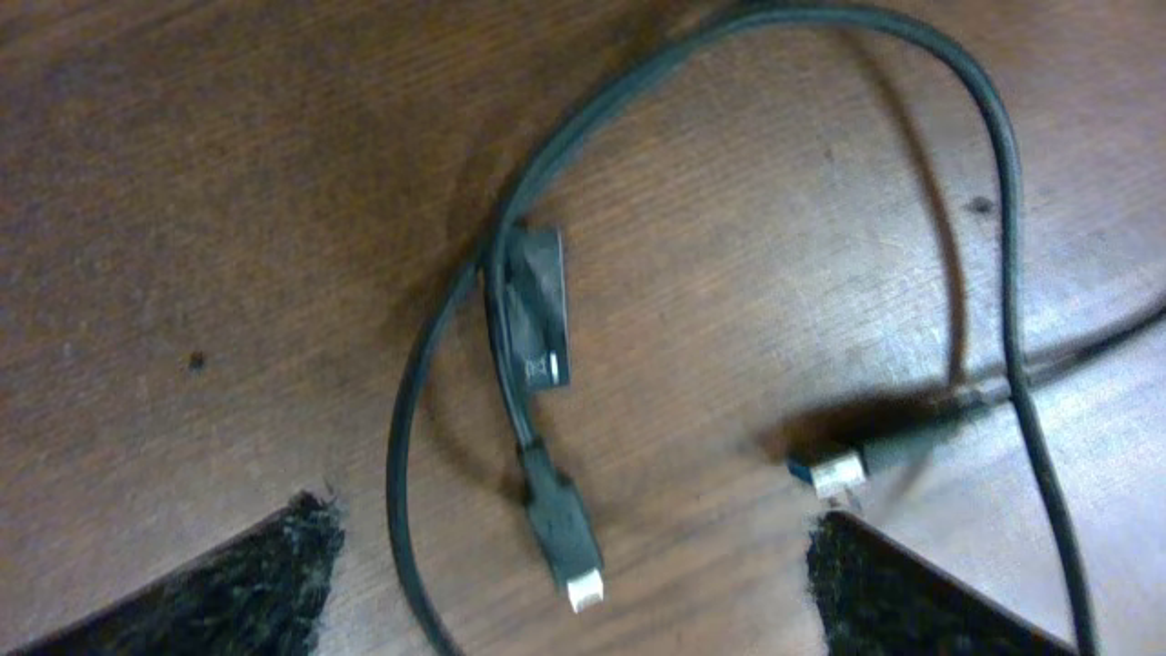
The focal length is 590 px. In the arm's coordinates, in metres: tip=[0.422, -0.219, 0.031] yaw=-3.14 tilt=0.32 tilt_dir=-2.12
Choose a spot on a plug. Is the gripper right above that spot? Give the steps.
Plug: pixel (556, 512)
Where the gripper would land: (551, 452)
Gap right in the picture ≈ 0.001 m
Gap up in the picture ≈ -0.014 m
Picture right, in the arm's axes = (cos(yaw), sin(yaw)) = (cos(-3.14), sin(-3.14)) = (-1.000, -0.002)
Picture up, in the arm's axes = (-sin(yaw), cos(yaw)) = (0.002, -1.000)
Move = gap right × picture right + gap up × picture up = 0.001 × (-1.000, -0.002) + (-0.014) × (0.002, -1.000) = (-0.001, 0.014) m
New position = tip + move = (0.422, -0.219) + (-0.001, 0.014) = (0.421, -0.205) m
Distance to move = √((-0.001)² + 0.014²) = 0.014 m
Lined up (within 0.02 m)? 0.014 < 0.02, so yes
